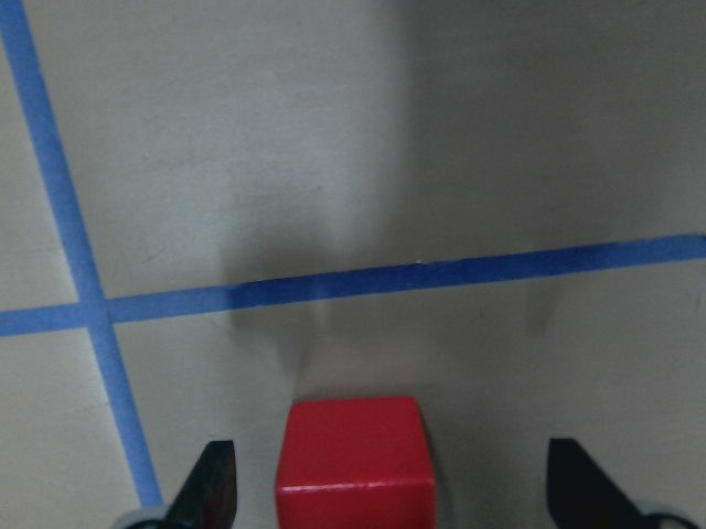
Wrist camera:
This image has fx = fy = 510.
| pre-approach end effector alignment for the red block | left 1.3cm / down 0.7cm |
